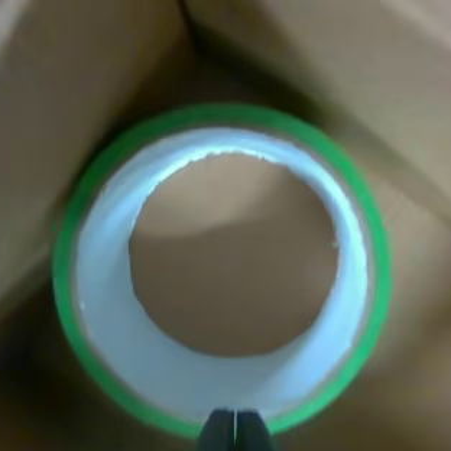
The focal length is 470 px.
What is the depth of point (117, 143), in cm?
12.4
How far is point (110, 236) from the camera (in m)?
0.149
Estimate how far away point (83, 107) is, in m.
0.106
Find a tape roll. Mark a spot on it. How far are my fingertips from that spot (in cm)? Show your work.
Where the fingertips would meet: pixel (236, 431), depth ≈ 9.5 cm
Tape roll: pixel (169, 382), depth ≈ 14.8 cm
Ahead = object depth - fingertip depth = 14.8 - 9.5 = 5.3 cm
Right of the fingertips ≈ -2.1 cm
Down from the fingertips ≈ 0.4 cm
Distance = √(ahead² + right² + down²) = √(5.3² + (-2.1)² + 0.4²) = 5.7 cm
